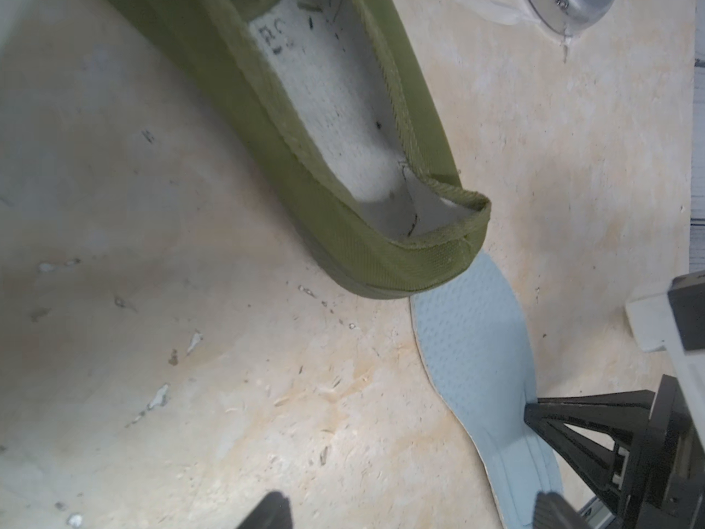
After rotating the image 360 degrees, does the insole @ x=467, y=316 appear to the left of the olive green shoe @ x=278, y=24? Return JSON.
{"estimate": "no"}

Would the olive green shoe @ x=278, y=24 need a longer hook than the insole @ x=467, y=316 to pull it in to the camera? Return JSON.
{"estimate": "no"}

Cutting a taut straight cable from the camera to each object, which object, the insole @ x=467, y=316 or the olive green shoe @ x=278, y=24, gets the shorter cable? Return JSON.
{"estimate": "the olive green shoe"}

Looking from the camera, should the label 'the insole @ x=467, y=316 is on the left of the olive green shoe @ x=278, y=24' be rejected? Return JSON.
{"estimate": "yes"}

If you spun the picture half a turn, which of the olive green shoe @ x=278, y=24 or the insole @ x=467, y=316 would sit higher in the frame? Return JSON.
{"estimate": "the insole"}

